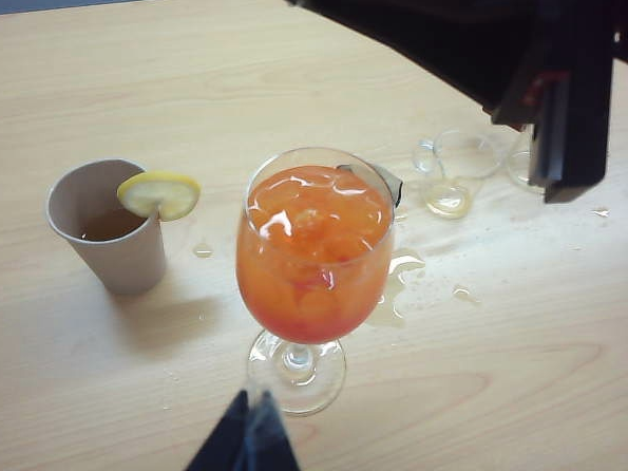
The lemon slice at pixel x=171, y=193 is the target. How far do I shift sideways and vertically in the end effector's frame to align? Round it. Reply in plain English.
The alignment correction needed for the lemon slice at pixel x=171, y=193 in the gripper frame is 8cm to the left and 6cm down.
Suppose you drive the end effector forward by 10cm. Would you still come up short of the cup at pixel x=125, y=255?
yes
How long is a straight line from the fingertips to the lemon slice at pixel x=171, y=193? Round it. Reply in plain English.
The distance from the fingertips to the lemon slice at pixel x=171, y=193 is 25cm.
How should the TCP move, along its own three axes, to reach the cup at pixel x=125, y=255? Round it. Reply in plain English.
Measured from the fingertips in gripper coordinates, the cup at pixel x=125, y=255 lies 11cm to the left, 10cm down and 21cm forward.
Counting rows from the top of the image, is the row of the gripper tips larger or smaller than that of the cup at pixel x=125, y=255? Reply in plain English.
The row number is larger for the gripper tips.
